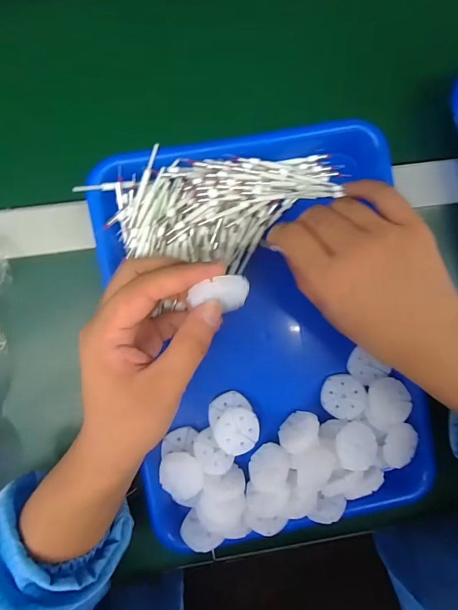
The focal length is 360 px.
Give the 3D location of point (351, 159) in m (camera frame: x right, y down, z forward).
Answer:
(0.105, -0.125, 0.313)

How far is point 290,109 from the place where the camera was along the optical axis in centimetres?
80.4

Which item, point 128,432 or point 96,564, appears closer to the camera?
point 128,432

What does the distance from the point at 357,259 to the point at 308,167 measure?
0.389 feet

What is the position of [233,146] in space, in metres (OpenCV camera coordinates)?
(0.004, -0.132, 0.302)

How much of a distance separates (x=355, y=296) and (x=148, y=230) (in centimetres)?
16.6

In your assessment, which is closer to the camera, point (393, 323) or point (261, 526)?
point (393, 323)

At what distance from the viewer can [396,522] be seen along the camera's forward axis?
1.206ft

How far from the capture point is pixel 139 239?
29.2 centimetres

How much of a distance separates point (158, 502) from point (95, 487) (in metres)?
0.100

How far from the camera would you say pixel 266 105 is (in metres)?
0.803

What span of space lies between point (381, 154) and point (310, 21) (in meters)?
0.577

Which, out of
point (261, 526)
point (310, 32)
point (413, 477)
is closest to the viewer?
point (261, 526)

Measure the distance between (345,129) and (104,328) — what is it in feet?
0.810

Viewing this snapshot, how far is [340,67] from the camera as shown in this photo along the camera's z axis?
73.6cm

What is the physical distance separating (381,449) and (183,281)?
0.742 feet

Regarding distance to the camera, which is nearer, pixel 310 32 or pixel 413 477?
pixel 413 477

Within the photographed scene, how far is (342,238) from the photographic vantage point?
24.7cm

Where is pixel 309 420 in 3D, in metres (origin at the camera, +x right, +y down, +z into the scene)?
(0.068, 0.098, 0.308)

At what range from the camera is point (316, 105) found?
789mm

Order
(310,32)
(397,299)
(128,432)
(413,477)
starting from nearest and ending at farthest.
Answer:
(128,432)
(397,299)
(413,477)
(310,32)

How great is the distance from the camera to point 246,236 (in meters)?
0.312

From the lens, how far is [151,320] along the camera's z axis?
0.897 ft
